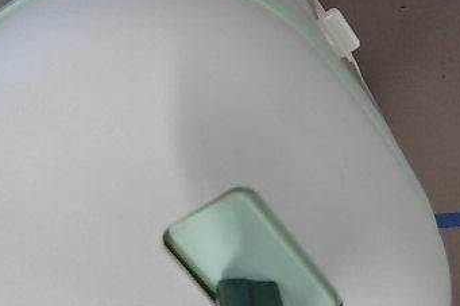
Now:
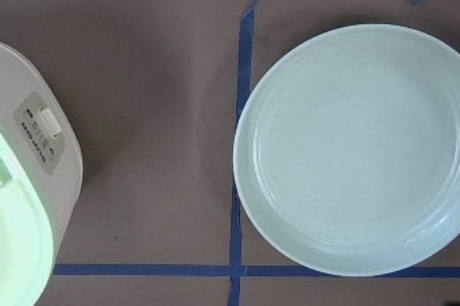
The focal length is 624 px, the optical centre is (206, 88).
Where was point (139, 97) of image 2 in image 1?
out of view
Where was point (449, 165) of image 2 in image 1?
out of view
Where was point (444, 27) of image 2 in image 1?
out of view
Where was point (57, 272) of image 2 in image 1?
hidden
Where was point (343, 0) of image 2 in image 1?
out of view
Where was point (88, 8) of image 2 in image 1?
out of view
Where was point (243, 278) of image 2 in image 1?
out of view
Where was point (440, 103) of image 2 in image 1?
out of view
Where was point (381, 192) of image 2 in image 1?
out of view
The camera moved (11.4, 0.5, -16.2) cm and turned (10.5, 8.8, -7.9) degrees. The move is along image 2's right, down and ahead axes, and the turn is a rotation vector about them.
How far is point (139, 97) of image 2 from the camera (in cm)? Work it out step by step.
In image 1: out of view, so can't triangulate
Depth ≈ 47.8 cm
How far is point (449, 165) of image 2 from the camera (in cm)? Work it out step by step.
In image 1: out of view, so can't triangulate
Depth ≈ 48.4 cm
